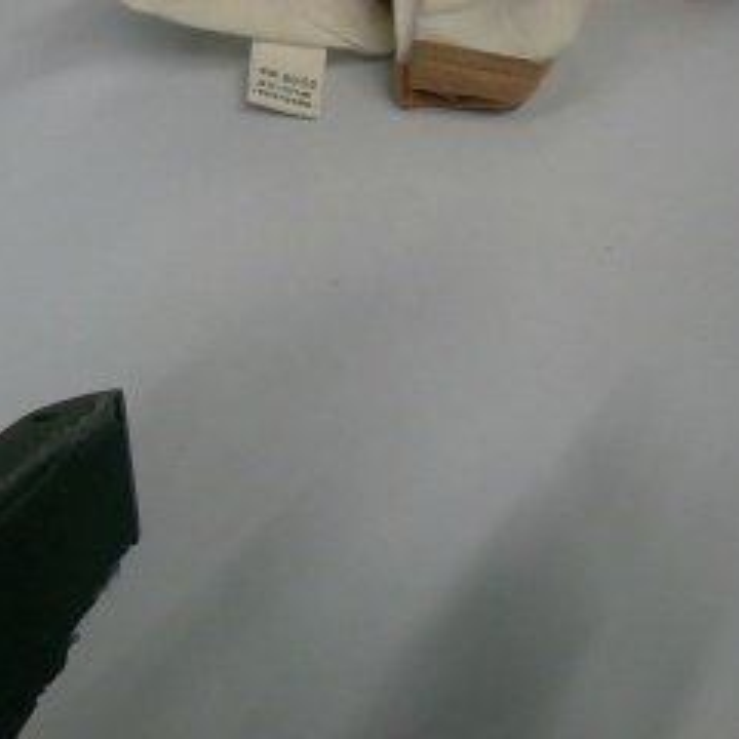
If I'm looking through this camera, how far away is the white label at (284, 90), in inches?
7.1 inches.

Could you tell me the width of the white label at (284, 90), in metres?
0.019 metres.

